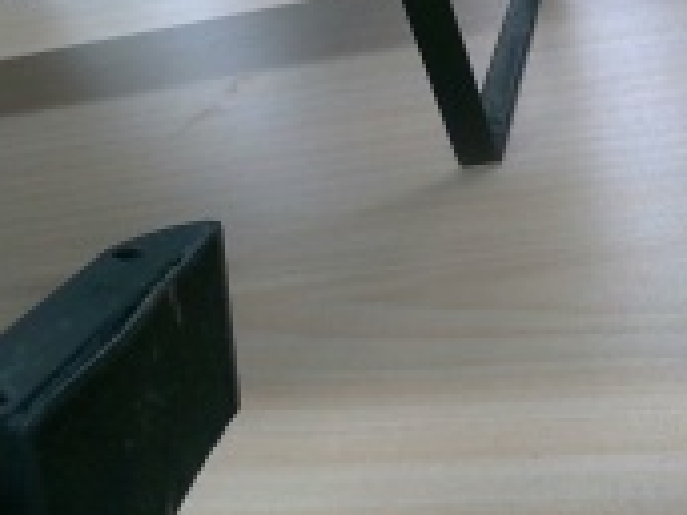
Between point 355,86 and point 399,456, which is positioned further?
point 355,86

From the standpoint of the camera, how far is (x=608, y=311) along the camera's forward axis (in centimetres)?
17.0

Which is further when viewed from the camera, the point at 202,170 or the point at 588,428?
the point at 202,170

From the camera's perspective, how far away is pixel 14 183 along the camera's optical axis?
333mm

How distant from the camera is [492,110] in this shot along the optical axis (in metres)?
0.235

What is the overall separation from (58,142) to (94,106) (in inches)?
1.07

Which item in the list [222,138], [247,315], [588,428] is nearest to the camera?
[588,428]

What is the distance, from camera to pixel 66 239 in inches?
10.96

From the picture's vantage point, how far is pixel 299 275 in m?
0.223

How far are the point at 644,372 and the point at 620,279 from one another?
27 mm

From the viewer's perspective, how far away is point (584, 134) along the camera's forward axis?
8.92 inches

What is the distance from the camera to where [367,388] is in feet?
0.583

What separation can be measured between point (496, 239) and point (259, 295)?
5.9cm

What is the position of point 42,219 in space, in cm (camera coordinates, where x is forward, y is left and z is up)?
(29.9, 9.3, 1.3)

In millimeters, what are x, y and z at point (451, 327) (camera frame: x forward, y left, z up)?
(183, -23, -15)

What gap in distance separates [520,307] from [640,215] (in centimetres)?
3.8

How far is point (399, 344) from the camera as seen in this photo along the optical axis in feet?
0.606

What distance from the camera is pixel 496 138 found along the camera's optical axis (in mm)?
228

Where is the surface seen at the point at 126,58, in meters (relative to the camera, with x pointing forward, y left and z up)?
(0.406, 0.093, 0.089)

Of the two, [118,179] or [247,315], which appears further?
[118,179]

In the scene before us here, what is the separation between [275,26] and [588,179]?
8.13 inches

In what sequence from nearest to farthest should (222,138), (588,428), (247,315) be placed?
(588,428) → (247,315) → (222,138)

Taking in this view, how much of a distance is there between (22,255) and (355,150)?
10.3 cm
